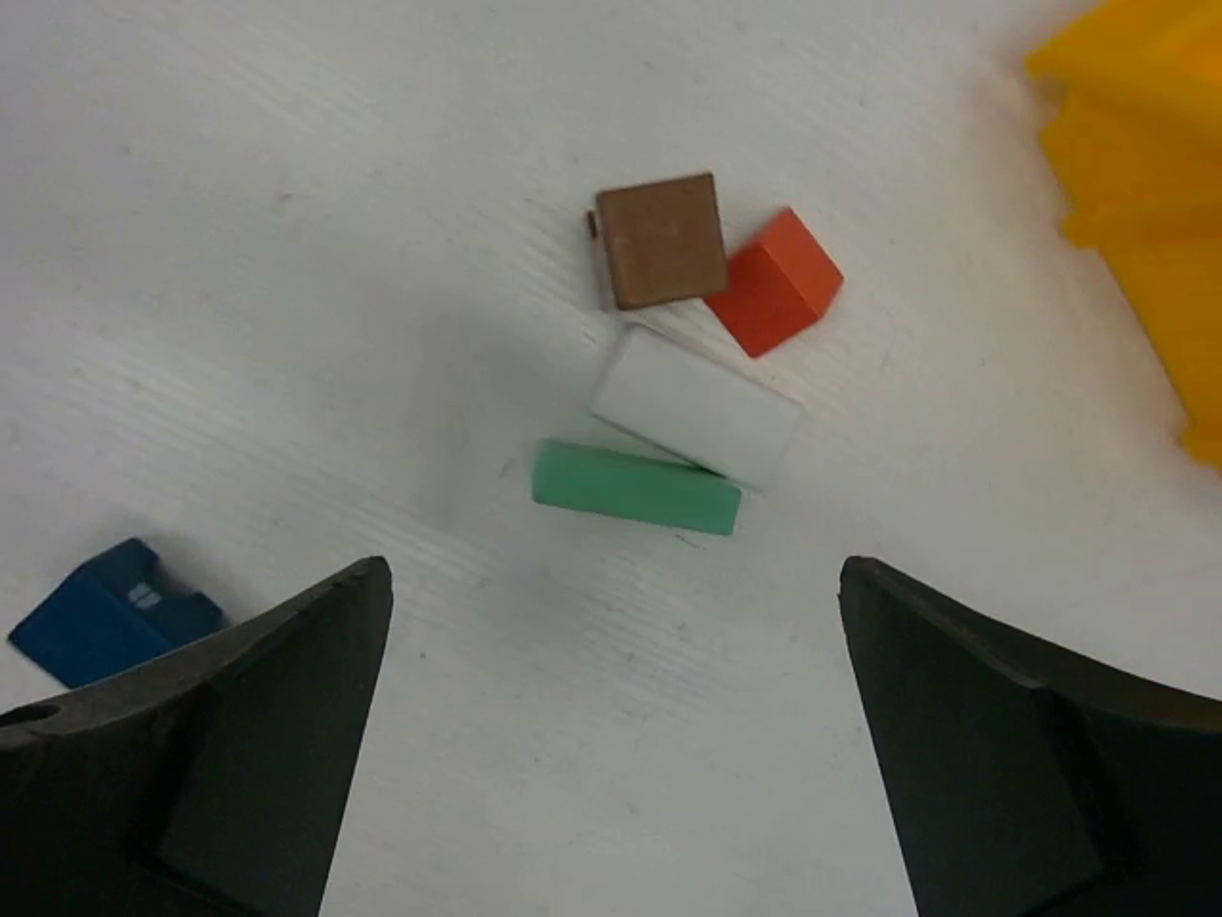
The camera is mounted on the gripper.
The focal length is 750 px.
[request] Should I advise someone starting from the blue block seen at (x=111, y=612) to search to the right in the image for the white block seen at (x=695, y=407)?
[reply] yes
[request] Seen from the camera, does reaching the blue block seen at (x=111, y=612) from its left put the hand between the white block seen at (x=695, y=407) and the blue block seen at (x=111, y=612)?
[reply] no
